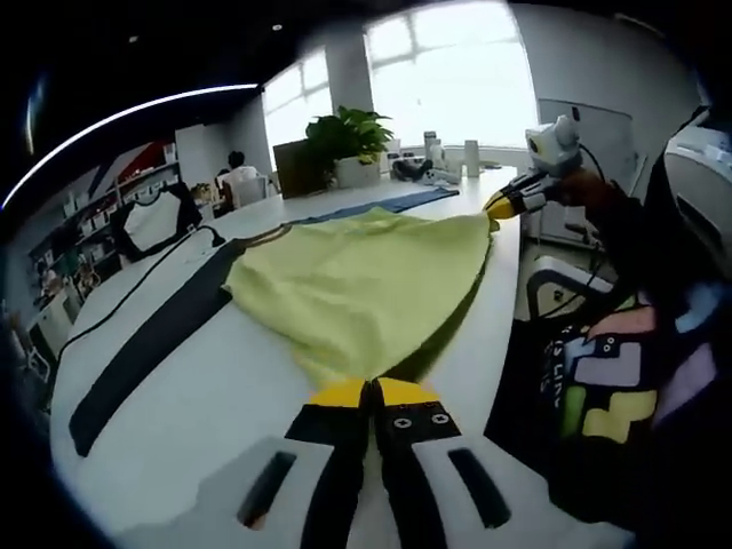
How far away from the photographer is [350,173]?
3.106ft

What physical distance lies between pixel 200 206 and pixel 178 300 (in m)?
2.824

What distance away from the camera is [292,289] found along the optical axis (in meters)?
0.243

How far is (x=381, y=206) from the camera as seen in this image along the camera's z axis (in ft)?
1.816

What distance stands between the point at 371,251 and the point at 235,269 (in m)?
0.211

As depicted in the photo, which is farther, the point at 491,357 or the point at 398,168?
the point at 398,168

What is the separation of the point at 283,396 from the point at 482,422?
0.410 feet

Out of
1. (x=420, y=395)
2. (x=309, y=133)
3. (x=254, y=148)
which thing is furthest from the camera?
(x=254, y=148)

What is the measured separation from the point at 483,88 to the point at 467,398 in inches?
99.96

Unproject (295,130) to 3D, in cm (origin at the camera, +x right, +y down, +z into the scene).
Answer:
(-123.8, -221.6, 318.0)

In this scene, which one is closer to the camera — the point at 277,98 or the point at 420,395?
the point at 420,395

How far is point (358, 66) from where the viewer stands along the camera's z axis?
209.4 centimetres

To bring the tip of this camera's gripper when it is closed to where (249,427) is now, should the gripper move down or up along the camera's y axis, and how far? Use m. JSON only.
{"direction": "down", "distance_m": 0.048}

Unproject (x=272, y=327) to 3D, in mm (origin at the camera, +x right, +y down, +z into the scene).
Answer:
(-92, 51, 200)

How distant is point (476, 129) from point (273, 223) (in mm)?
2200

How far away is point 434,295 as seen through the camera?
21.1 cm

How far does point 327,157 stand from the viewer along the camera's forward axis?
3.002 ft

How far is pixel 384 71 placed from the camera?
79.75 inches

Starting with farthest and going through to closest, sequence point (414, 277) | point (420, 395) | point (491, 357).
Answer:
point (414, 277) > point (491, 357) > point (420, 395)

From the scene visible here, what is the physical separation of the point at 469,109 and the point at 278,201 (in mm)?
2038

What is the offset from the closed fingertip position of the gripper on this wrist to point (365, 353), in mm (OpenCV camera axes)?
(-3, 3, 26)

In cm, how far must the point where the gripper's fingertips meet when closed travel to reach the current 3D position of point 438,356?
5.6

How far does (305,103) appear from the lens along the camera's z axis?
2.829m

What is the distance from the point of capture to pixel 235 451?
9.6 centimetres

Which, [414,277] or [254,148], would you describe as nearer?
[414,277]

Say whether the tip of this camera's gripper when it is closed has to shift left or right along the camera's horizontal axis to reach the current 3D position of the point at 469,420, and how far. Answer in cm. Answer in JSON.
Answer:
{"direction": "right", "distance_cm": 5.5}

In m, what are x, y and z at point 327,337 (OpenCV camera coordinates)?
(-0.035, 0.050, 0.174)
